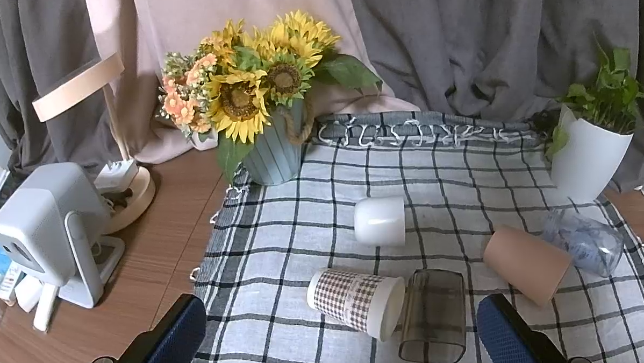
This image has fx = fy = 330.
Query: How wide should I open the fingers to get around the patterned cup at (367, 302)? Measure in inches.
Result: For the patterned cup at (367, 302), the width is 2.3 in.
Query: How wide should I open the fingers to get around the white cup at (379, 217)? Measure in inches.
Result: For the white cup at (379, 217), the width is 2.5 in.
Query: Of the white cup at (379, 217) and the patterned cup at (367, 302), which lies nearer to the camera?
Result: Weighing the white cup at (379, 217) against the patterned cup at (367, 302) for camera distance, the nearer is the patterned cup.
